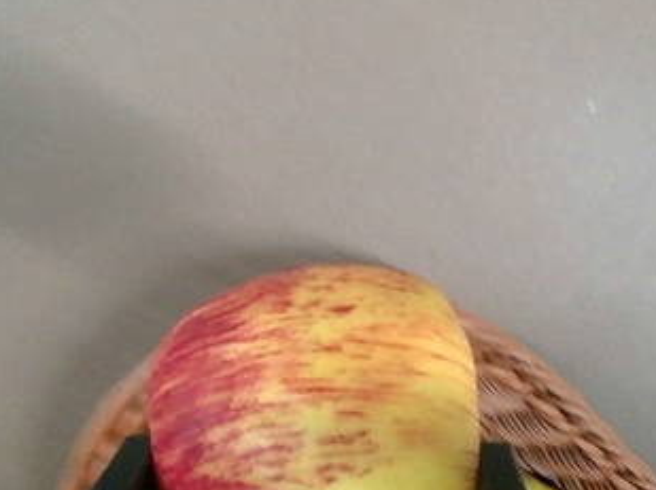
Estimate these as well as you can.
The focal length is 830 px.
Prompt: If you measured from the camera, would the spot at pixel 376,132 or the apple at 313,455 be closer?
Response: Pretty sure it's the apple at 313,455.

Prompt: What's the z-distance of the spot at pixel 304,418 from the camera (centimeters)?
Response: 13cm from the camera.

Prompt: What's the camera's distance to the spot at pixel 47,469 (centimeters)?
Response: The camera is 40cm from the spot at pixel 47,469.

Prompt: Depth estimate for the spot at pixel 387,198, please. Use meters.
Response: 0.38m.

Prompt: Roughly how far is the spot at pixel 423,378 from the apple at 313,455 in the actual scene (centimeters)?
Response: Around 2cm.

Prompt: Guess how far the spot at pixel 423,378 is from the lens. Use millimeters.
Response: It's about 131mm away.

